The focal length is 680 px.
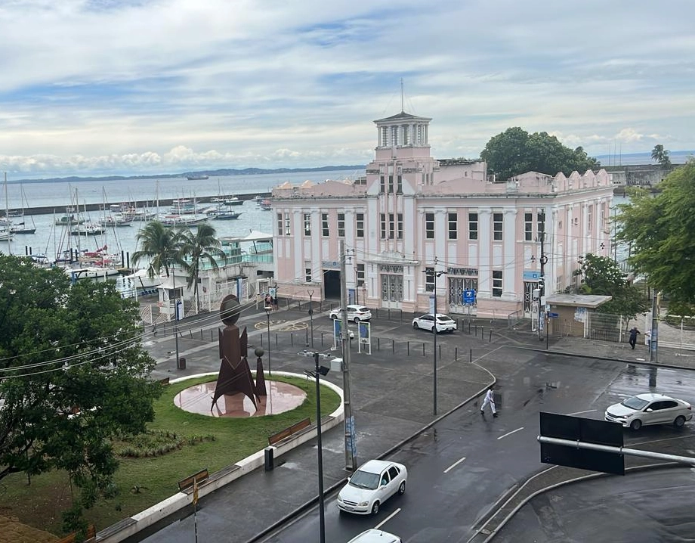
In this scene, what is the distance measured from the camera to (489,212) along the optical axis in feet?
166

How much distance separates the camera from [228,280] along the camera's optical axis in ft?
201

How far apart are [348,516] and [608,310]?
28.7m

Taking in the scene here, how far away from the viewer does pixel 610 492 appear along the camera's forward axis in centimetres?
2170

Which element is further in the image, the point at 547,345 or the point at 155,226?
the point at 155,226

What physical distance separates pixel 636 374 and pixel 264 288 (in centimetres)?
3512

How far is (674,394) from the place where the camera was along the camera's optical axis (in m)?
31.7

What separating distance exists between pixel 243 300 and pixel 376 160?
1682 centimetres

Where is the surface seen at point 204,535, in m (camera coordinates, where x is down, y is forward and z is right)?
(7.51, 19.48, -4.08)

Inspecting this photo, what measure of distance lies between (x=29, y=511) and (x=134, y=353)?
18.5 feet

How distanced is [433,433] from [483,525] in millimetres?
7953

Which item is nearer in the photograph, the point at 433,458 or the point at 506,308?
the point at 433,458

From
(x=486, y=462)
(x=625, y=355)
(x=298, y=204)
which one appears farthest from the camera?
(x=298, y=204)

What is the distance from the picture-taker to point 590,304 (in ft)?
143

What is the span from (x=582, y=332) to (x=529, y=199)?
10498 millimetres

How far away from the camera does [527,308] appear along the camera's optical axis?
4978 cm

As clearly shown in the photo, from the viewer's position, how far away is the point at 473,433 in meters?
27.4

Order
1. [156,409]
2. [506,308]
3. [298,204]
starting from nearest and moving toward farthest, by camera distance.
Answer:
[156,409] → [506,308] → [298,204]

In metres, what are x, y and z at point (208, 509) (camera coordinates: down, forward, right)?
(7.35, 21.14, -4.29)

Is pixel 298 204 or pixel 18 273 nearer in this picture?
pixel 18 273

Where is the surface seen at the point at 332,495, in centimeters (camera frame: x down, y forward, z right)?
(727, 2219, -50)

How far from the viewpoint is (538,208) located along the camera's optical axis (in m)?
48.8

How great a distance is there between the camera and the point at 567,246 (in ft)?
168
